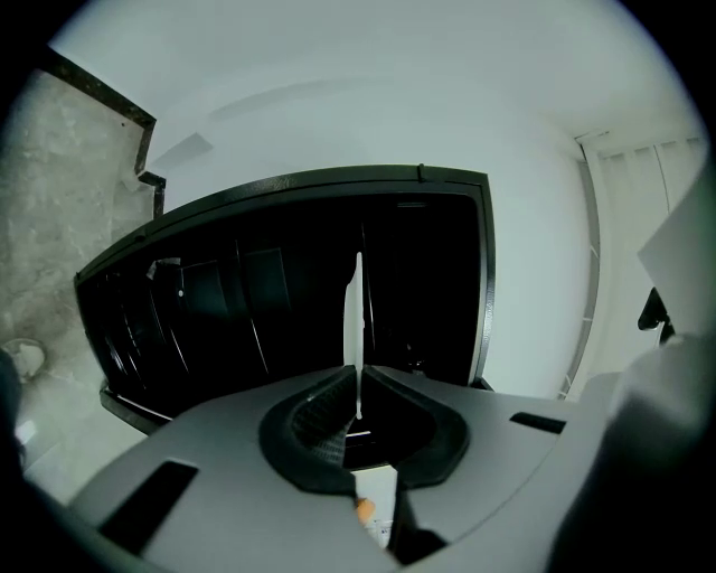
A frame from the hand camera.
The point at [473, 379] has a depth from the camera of 202mm.
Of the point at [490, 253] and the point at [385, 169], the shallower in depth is the point at [385, 169].
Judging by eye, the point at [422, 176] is 166mm from the camera.
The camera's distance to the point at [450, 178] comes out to 171mm.
